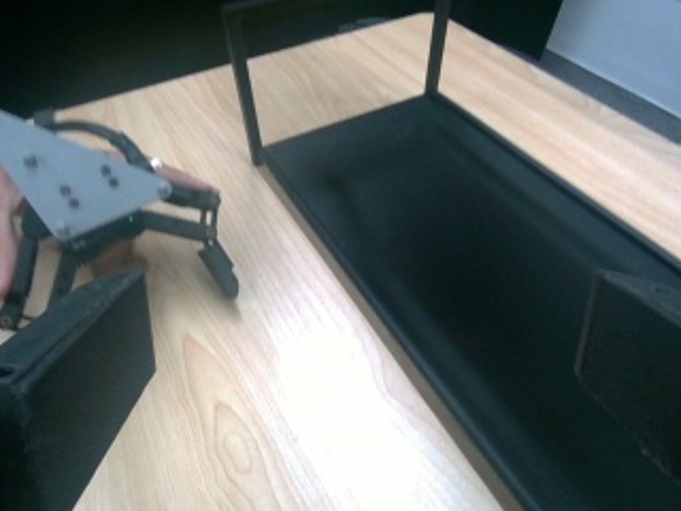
> between the spot at pixel [369, 71] and the spot at pixel [360, 424] which is further from camera
the spot at pixel [369, 71]
> Now find how far the spot at pixel [473, 207] is from the spot at pixel [460, 126]. Answer in cm. Round it.
11 cm
> Is the spot at pixel [256, 228] less than 80 cm out from the lens?
yes
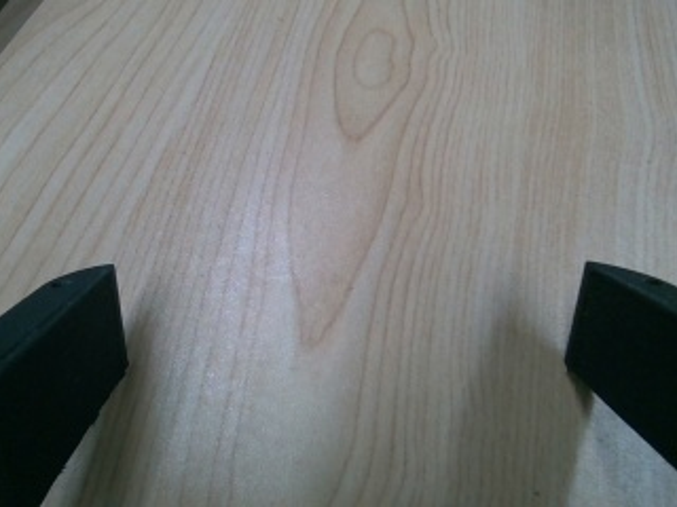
> between the spot at pixel [536, 459] and the spot at pixel [58, 127] which is further from camera
the spot at pixel [58, 127]
> Now find how far the spot at pixel [58, 127] is from the spot at pixel [536, 459]. Answer in cm. Round it.
17 cm
> Is the spot at pixel [364, 47] less than 20 cm out from the lens?
yes
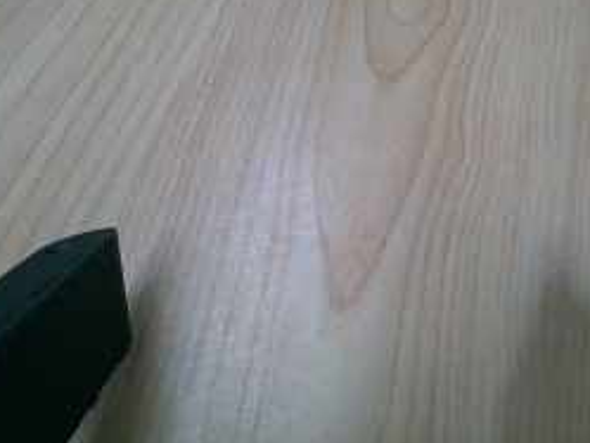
> Now find how far the spot at pixel [449, 332] is from the spot at pixel [356, 107]. Answer in cm. Round it.
7 cm
> Is the spot at pixel [193, 259] less than 10 cm out from the lens?
no
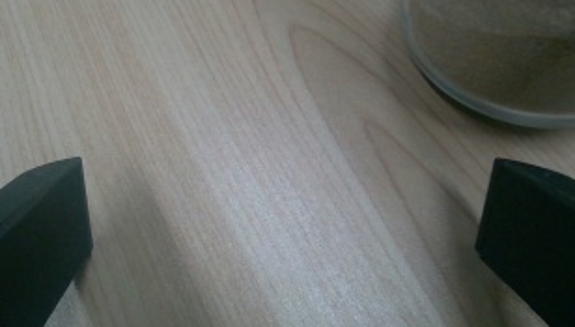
> Now find how far the spot at pixel [103, 86] is from the spot at pixel [452, 215]. Answer in cm. Round it.
10 cm
> Is the spot at pixel [331, 187] less than 26 cm out from the lens?
yes
